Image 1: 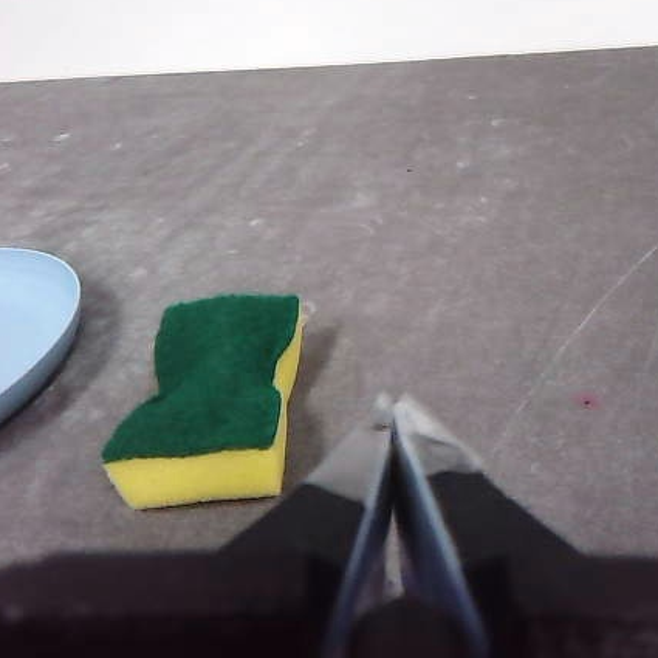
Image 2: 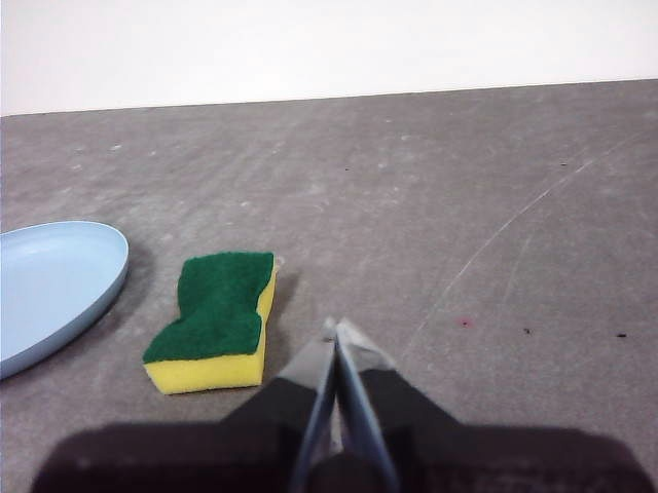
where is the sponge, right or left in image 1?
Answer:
left
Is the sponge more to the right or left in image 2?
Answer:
left
